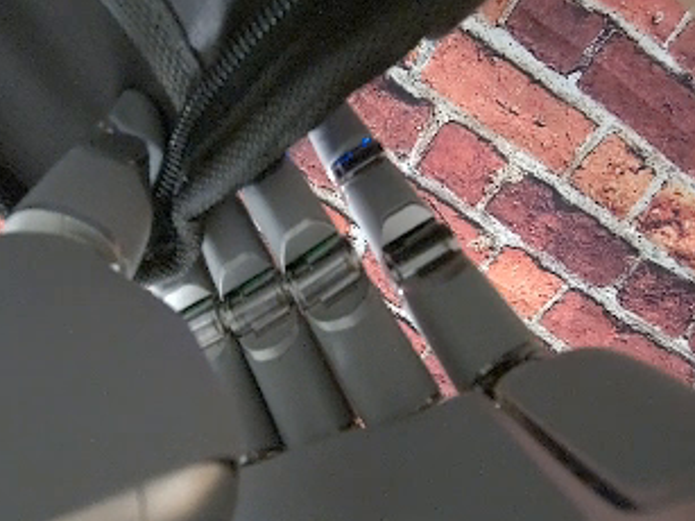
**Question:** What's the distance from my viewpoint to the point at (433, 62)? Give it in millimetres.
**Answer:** about 556 millimetres

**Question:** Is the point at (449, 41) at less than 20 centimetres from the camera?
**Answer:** no

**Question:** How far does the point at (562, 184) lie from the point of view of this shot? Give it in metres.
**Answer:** about 0.612 metres

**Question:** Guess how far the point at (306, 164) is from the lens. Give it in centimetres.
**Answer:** about 57.1 centimetres

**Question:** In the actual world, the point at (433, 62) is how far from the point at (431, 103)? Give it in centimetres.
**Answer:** about 3.6 centimetres

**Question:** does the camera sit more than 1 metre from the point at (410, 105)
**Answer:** no

